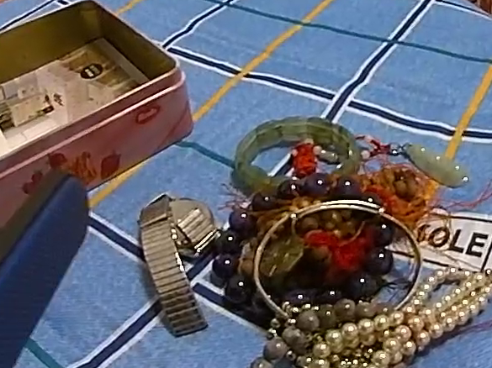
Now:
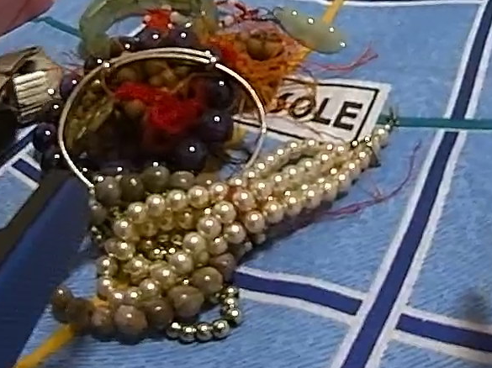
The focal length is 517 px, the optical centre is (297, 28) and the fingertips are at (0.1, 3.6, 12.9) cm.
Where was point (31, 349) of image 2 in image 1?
out of view
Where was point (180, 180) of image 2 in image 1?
[364, 309]
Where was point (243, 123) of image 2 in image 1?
[395, 252]
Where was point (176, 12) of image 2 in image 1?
[318, 146]
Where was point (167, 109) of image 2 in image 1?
[346, 252]
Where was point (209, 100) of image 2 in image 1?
[375, 240]
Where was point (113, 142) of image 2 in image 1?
[294, 274]
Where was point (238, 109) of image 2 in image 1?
[393, 244]
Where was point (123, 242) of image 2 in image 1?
[320, 359]
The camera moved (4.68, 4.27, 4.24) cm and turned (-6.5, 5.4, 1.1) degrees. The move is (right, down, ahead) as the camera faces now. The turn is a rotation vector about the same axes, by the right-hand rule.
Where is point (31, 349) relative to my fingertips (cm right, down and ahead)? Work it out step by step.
Same point in image 1: out of view, so can't triangulate
Depth by eye ~ 11.3 cm
Right of the camera ~ -7.7 cm
Down from the camera ~ 9.3 cm
From the fingertips = (right, down, depth) - fingertips = (-7.7, 9.3, 11.3) - (0.1, 3.6, 12.9) = (-7.8, 5.7, -1.6) cm
Between the fingers? no
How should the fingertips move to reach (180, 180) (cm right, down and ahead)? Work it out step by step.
Same point in image 1: (364, 309)
Lens distortion: too large to triangulate
Depth by eye ~ 15.0 cm
Right of the camera ~ -3.6 cm
Down from the camera ~ 4.6 cm
From the fingertips = (right, down, depth) - fingertips = (-3.6, 4.6, 15.0) - (0.1, 3.6, 12.9) = (-3.7, 1.0, 2.1) cm
Between the fingers? no
